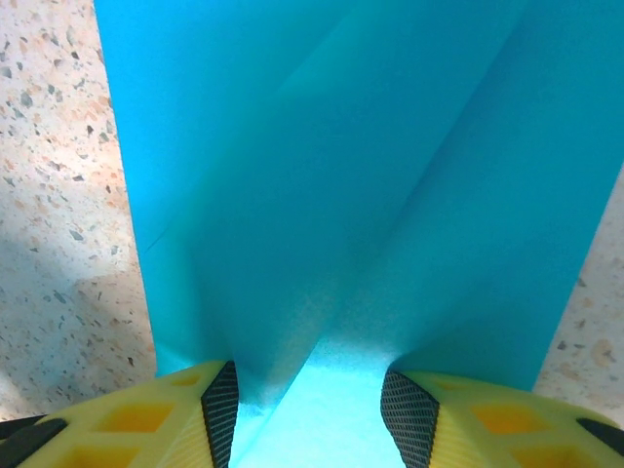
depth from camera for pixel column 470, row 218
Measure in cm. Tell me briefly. About 6.9 cm from the camera.
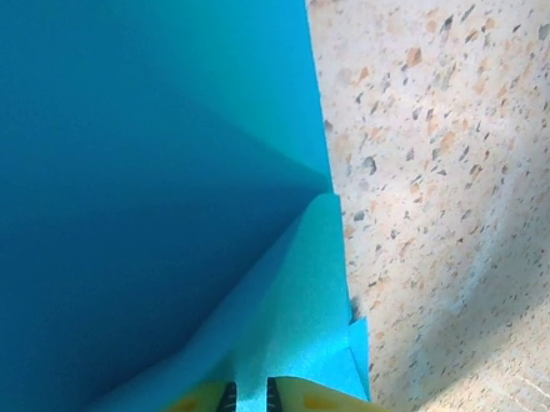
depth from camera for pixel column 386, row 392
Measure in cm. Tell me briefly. About 14.3 cm from the camera.
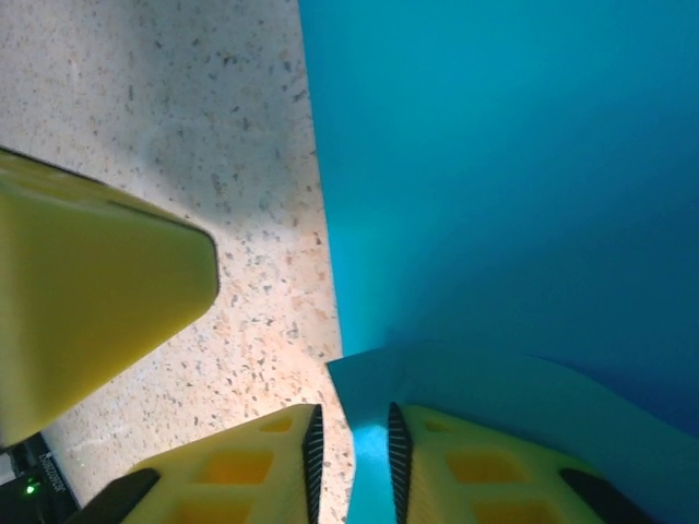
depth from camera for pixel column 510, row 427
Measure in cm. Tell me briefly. About 7.3 cm from the camera.
